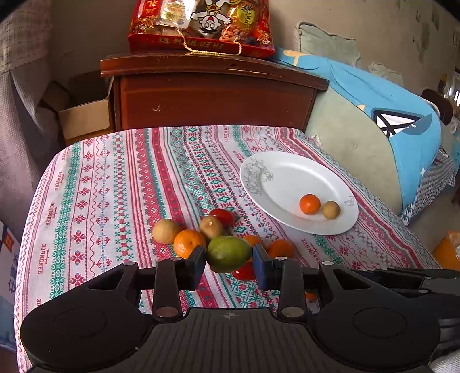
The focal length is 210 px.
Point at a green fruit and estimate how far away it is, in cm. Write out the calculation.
Location: (226, 253)
Endpoints: (229, 236), (229, 272)
Size in pixels = 272 - 236 = 36 px
Actual size ≈ 2.5 cm
Distance = focal length · actual size / size in pixels = 210 · 2.5 / 36 = 14.6 cm
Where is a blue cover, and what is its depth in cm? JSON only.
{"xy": [374, 95], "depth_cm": 33.8}
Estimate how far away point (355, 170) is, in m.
0.432
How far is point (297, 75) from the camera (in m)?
0.392
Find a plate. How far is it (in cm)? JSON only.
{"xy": [275, 179], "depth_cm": 34.6}
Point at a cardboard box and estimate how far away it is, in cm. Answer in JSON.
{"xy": [88, 119], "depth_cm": 38.0}
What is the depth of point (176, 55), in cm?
27.5
